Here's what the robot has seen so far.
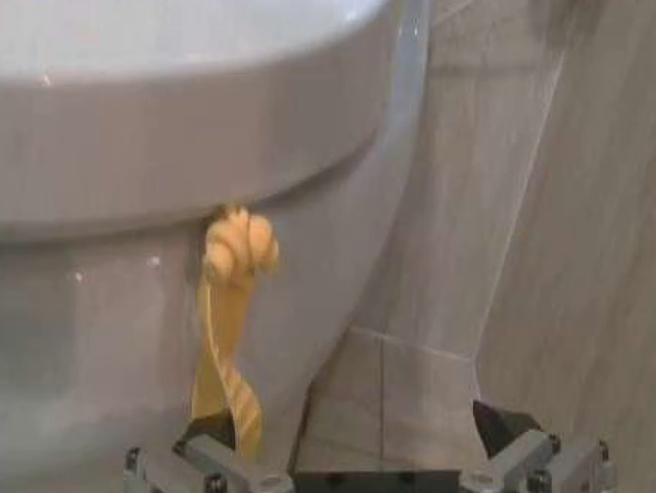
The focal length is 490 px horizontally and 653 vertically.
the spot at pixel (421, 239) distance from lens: 81.1 cm
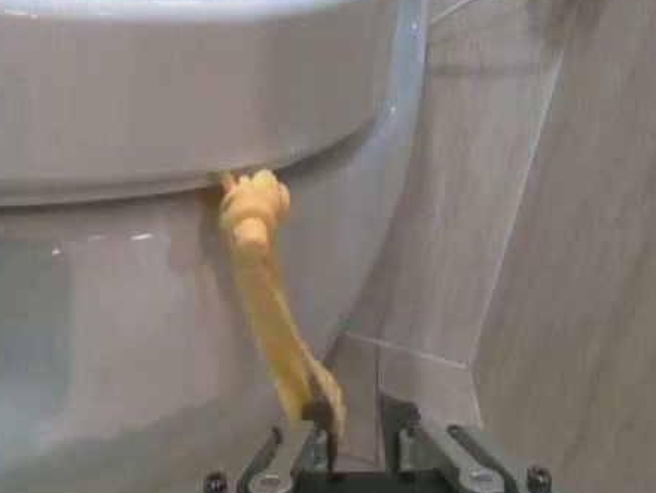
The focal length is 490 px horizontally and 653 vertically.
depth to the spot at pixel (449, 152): 73.6 cm
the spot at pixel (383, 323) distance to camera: 81.7 cm
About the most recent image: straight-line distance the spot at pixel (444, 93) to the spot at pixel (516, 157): 13.3 cm
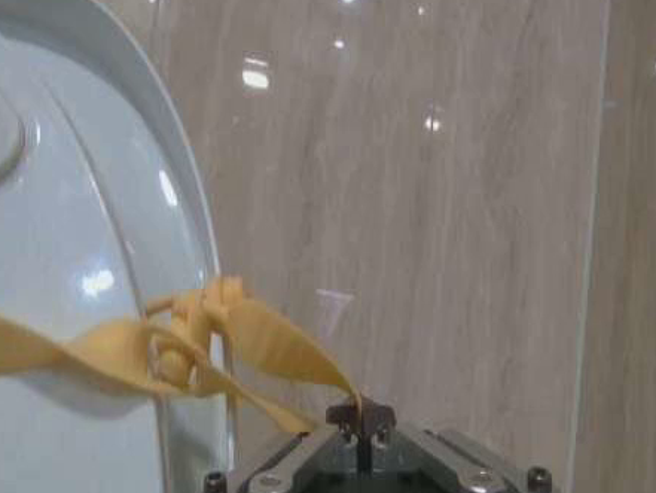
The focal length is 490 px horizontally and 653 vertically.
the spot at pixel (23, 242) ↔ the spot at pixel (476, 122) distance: 43.7 cm
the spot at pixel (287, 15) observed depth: 51.6 cm
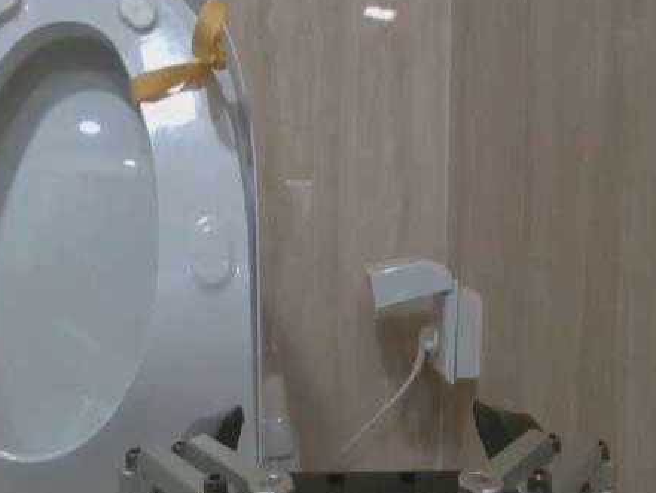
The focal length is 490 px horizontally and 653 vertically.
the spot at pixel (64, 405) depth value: 45.2 cm
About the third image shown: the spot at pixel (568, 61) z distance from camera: 52.6 cm
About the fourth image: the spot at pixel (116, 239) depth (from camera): 48.3 cm
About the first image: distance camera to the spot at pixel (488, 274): 81.5 cm
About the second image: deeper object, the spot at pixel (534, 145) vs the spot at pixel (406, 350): The spot at pixel (406, 350)
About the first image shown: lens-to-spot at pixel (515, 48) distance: 71.9 cm
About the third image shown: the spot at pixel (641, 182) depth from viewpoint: 45.6 cm
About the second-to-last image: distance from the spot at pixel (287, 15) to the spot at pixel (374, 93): 11.0 cm
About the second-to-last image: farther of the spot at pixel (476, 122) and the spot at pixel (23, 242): The spot at pixel (476, 122)
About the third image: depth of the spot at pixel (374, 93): 50.8 cm
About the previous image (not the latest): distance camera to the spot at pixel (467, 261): 48.3 cm
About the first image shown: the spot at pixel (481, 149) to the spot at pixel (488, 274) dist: 16.4 cm
